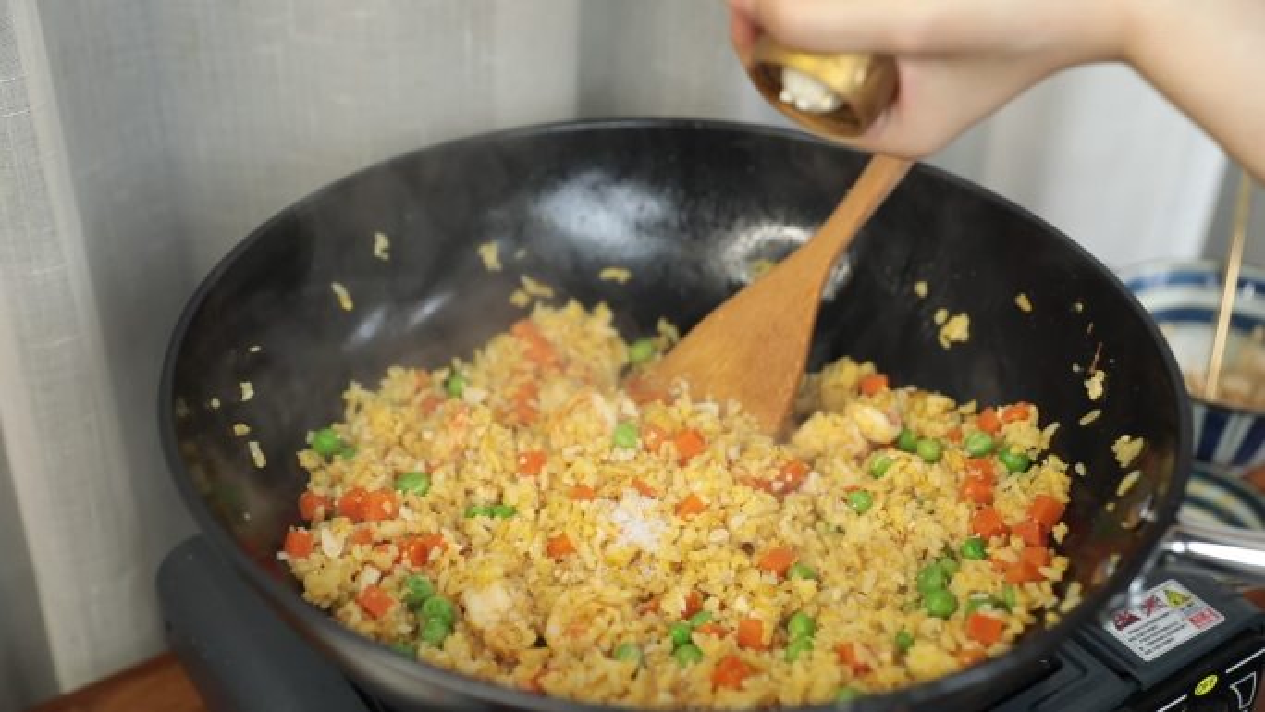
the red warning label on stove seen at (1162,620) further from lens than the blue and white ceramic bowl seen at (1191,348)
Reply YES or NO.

NO

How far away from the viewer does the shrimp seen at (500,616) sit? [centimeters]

57.5 centimeters

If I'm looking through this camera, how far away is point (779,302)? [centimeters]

65.2 centimeters

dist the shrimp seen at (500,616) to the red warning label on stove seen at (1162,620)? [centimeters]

19.8 centimeters

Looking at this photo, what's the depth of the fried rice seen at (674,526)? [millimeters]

608 millimeters

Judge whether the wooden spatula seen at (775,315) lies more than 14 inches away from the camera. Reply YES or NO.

YES

